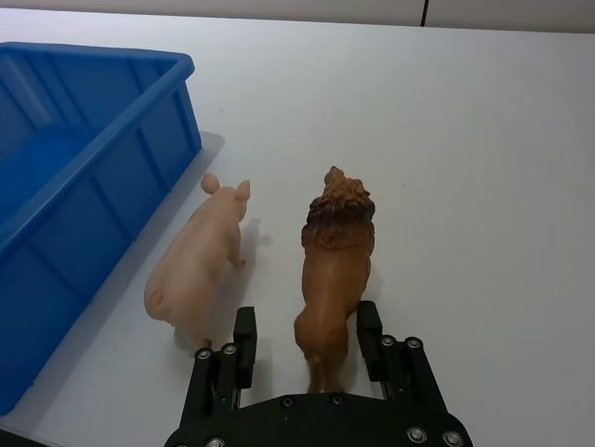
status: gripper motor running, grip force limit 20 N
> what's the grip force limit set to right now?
The grip force limit is set to 20 N.
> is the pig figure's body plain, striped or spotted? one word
Plain
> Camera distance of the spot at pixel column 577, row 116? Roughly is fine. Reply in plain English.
The spot at pixel column 577, row 116 sits about 30cm away.
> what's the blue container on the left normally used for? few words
storing or carrying items
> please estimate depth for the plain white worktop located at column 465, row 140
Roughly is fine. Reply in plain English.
Approximately 29cm.
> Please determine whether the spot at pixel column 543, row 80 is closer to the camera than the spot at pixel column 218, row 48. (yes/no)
Yes.
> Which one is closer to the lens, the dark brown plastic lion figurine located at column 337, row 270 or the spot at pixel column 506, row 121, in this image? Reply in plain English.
The dark brown plastic lion figurine located at column 337, row 270, it seems.
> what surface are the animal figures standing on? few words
a plain white tabletop
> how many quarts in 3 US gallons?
There are 12 quarts in 3 US gallons.
